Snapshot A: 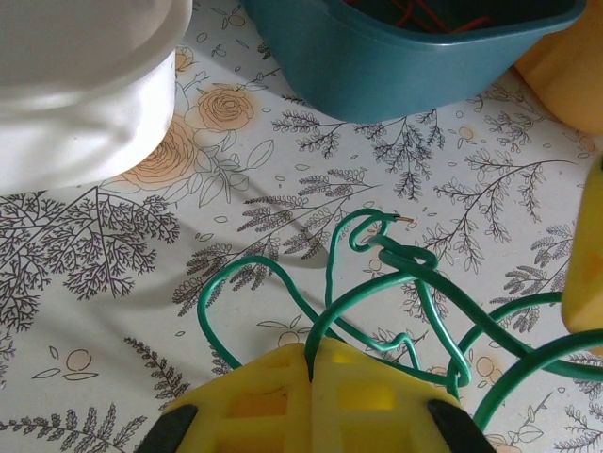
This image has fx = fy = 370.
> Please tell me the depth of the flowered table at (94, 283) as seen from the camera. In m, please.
0.135 meters
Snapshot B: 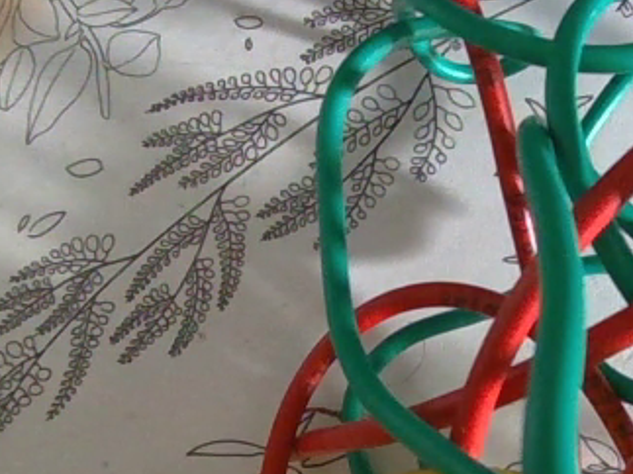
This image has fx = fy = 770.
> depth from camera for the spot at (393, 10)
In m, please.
0.124 meters
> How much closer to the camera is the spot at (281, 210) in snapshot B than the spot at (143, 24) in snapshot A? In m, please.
0.067 meters
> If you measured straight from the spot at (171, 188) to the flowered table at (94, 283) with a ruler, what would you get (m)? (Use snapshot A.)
0.049 meters
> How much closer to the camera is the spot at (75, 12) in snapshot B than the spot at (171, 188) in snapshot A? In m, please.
0.024 meters
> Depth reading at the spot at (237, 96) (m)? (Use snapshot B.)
0.124 meters
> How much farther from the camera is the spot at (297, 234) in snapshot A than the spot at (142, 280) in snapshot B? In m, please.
0.045 meters
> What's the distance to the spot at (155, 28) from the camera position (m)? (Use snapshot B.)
0.130 meters
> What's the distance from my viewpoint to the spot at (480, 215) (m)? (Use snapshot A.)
0.192 meters
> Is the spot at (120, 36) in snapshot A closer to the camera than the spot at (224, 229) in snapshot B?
no
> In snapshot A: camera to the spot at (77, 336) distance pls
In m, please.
0.127 meters
